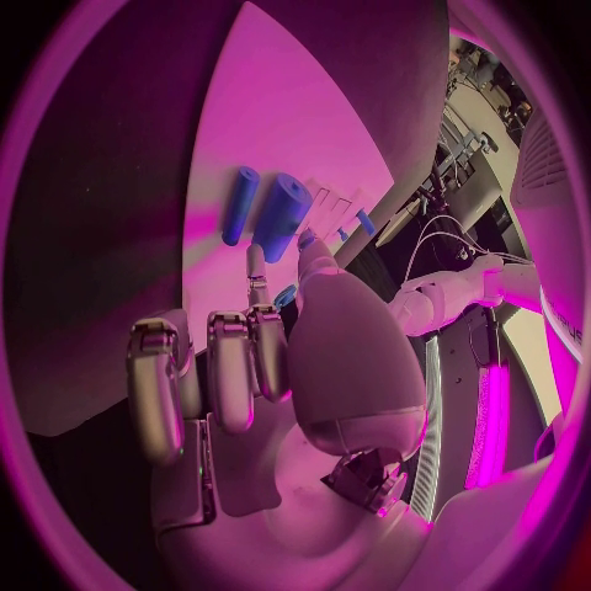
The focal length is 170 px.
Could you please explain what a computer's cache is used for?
A cache keeps frequently used data close at hand so that it can be accessed more quickly.
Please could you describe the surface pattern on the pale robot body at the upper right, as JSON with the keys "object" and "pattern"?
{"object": "pale robot body", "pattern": "parallel slats"}
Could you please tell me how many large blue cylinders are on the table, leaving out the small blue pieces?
Two large cylinders
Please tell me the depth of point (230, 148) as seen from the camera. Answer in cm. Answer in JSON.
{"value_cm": 7.9}
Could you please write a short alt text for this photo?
A robot hand reaches toward blue objects on a pale table under pink lighting.
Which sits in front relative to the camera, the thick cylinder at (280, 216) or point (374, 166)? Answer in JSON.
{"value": "thick cylinder at (280, 216)"}
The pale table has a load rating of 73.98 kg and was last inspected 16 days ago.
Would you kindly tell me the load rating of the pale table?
The pale table has a load rating of 73.98 kg.
